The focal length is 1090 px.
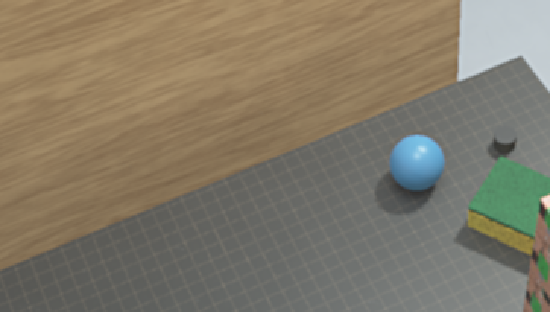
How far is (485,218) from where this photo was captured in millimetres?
1080

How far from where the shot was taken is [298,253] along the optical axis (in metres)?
1.11

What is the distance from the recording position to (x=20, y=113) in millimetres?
1220

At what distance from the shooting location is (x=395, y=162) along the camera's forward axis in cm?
111.6

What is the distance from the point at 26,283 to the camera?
1.13 metres

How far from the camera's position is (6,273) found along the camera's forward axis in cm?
114.0
